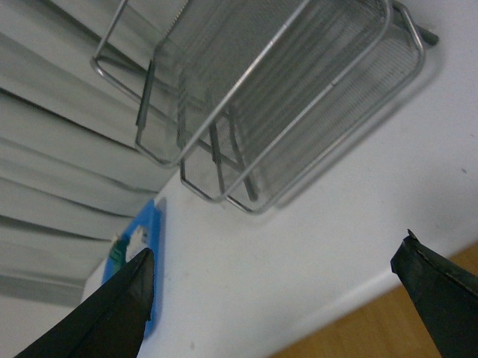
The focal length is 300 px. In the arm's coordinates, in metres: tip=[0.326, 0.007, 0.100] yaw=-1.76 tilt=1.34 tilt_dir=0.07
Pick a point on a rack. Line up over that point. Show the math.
Rack: at (268, 98)
Going straight down, the gripper lands at: (460, 343)
Gap right in the image: about -0.122 m
Gap up in the image: about 0.395 m
Image right, in the arm's axes = (cos(yaw), sin(yaw)) = (cos(-1.76), sin(-1.76)) = (-0.188, -0.982)
Image up, in the arm's axes = (-sin(yaw), cos(yaw)) = (0.982, -0.188)
Move = gap right * image right + gap up * image up = -0.122 * (-0.188, -0.982) + 0.395 * (0.982, -0.188) = (0.411, 0.046) m
New position = tip + move = (0.326, 0.007) + (0.411, 0.046) = (0.737, 0.053) m
Distance to move = sqrt(0.411^2 + 0.046^2) = 0.414 m
Lined up before moving (within 0.02 m)? 0.414 >= 0.02, so no
